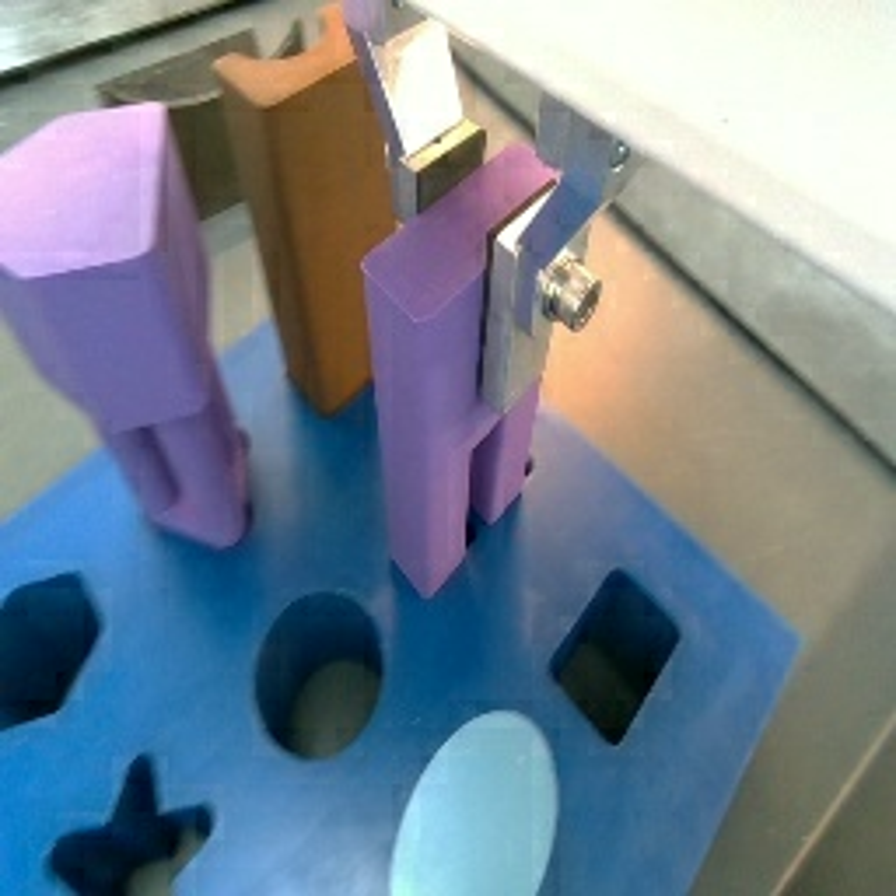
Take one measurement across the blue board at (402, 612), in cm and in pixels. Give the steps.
Physical span ≈ 23.5 cm
Endpoints: (96, 612), (768, 612)
Span in pixels = 768 - 96 = 672 px
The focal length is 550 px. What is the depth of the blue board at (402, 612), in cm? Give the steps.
Distance = focal length × physical span / span in pixels = 550 × 23.5 / 672 = 19.2 cm
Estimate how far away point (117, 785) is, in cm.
16.4
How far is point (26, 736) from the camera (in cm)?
17.0
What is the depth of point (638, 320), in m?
0.33
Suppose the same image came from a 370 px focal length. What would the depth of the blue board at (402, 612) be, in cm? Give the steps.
Distance = focal length × physical span / span in pixels = 370 × 23.5 / 672 = 12.9 cm
